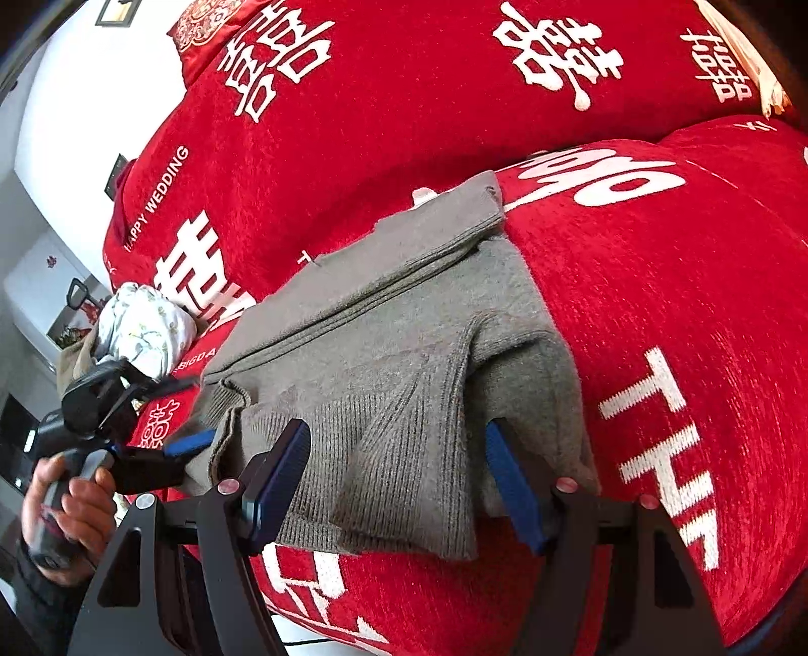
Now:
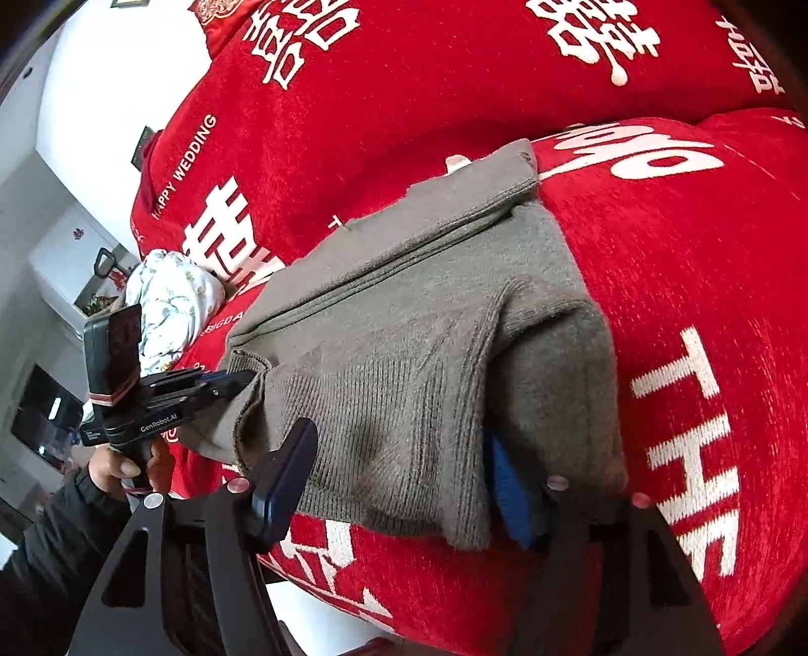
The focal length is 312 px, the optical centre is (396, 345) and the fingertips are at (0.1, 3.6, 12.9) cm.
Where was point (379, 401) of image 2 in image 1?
[358, 434]
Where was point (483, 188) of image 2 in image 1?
[449, 224]
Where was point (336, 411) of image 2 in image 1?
[316, 446]
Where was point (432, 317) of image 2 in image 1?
[405, 352]
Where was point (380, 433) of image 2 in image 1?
[362, 464]
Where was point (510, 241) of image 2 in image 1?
[477, 276]
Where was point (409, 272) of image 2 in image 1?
[380, 310]
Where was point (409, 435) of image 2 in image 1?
[388, 463]
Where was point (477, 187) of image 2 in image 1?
[444, 222]
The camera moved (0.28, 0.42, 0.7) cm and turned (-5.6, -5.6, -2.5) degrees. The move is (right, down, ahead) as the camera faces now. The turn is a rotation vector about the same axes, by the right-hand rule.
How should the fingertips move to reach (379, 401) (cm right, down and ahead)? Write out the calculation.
Match in image 1: (358, 434)
Lens distortion: small
With the camera's turn undone = (358, 434) rotated by (5.6, 5.6, 2.5) degrees = (386, 400)
Shift in x = 386 - 379 = 7 px, too small to triangulate
Depth by eye ≈ 14.4 cm
Right of the camera = (x - centre x) × depth / focal length = (379 - 396) × 14.4 / 312 = -0.8 cm
Down from the camera = (y - centre y) × depth / focal length = (401 - 345) × 14.4 / 312 = 2.6 cm
From the fingertips = (right, down, depth) - fingertips = (-0.8, 2.6, 14.4) - (0.1, 3.6, 12.9) = (-0.9, -1.0, 1.5) cm
Would closing now pinch that exact spot? no
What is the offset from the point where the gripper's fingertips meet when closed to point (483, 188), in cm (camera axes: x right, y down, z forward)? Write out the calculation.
Match in image 1: (449, 224)
Lens distortion: too large to triangulate
Depth by eye ≈ 20.3 cm
Right of the camera ≈ 6.4 cm
Down from the camera ≈ -11.5 cm
From the fingertips = (right, down, depth) - fingertips = (6.4, -11.5, 20.3) - (0.1, 3.6, 12.9) = (6.3, -15.1, 7.4) cm
Would closing now pinch that exact spot? no
